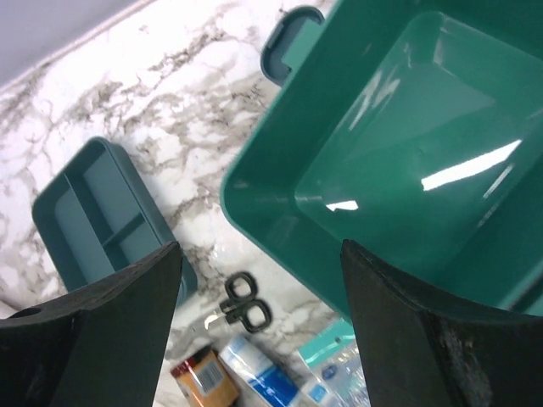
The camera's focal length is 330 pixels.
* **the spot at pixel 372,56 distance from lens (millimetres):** 268
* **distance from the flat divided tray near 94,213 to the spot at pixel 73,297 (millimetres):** 350
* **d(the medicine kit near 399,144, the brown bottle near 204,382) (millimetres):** 281
